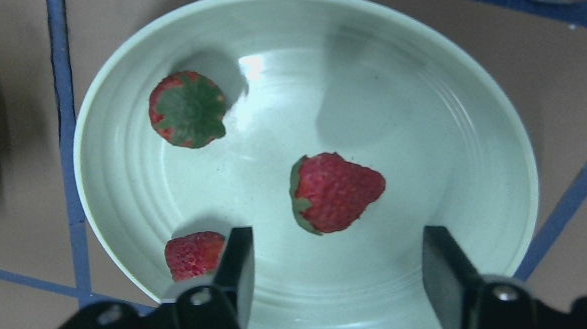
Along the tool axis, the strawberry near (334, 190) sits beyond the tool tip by 0.040m.
